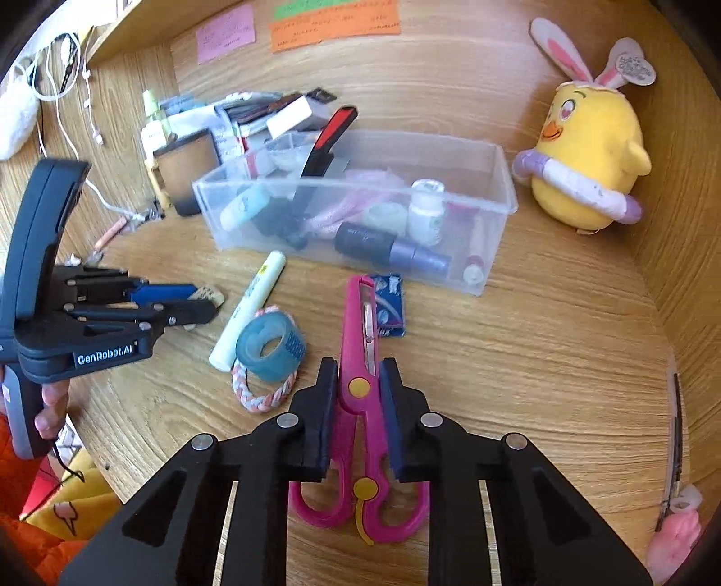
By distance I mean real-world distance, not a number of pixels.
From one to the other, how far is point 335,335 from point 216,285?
0.409 feet

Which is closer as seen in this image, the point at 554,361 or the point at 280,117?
the point at 554,361

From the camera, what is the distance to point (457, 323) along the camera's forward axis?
0.17 metres

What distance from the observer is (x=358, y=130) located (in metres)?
0.28

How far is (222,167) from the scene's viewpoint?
231mm

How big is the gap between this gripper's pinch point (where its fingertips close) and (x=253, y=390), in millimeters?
66

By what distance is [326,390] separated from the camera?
9.3 cm

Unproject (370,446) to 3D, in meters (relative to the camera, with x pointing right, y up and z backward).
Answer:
(0.006, -0.055, -0.093)

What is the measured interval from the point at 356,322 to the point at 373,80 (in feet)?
1.24

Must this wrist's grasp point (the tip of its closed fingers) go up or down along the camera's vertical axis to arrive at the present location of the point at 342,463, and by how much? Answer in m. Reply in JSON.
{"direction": "down", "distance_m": 0.025}

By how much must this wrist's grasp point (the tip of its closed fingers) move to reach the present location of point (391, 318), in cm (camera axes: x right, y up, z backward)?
(2.2, 2.5, -4.4)

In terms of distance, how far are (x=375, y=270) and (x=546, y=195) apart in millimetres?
203

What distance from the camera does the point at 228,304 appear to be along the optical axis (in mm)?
206

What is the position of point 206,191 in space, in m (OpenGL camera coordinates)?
(-0.133, 0.096, -0.210)

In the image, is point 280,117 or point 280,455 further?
point 280,117

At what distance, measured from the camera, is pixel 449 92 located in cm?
29.1

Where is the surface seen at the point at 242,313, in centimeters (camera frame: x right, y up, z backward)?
(-7.6, -0.9, -17.6)

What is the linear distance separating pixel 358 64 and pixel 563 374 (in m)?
0.44

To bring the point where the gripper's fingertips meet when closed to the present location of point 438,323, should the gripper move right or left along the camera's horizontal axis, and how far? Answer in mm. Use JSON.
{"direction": "right", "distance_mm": 53}

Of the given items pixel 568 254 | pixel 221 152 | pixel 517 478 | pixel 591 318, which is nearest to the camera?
pixel 517 478

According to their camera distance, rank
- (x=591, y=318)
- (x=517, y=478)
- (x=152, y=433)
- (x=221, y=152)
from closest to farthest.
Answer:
(x=517, y=478) → (x=152, y=433) → (x=591, y=318) → (x=221, y=152)

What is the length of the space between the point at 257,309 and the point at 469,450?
0.16 meters

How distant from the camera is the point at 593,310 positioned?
16.2 centimetres

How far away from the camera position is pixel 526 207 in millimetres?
277

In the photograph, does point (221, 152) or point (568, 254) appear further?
point (221, 152)

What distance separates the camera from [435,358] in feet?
0.51

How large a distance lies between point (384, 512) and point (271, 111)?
0.44 m
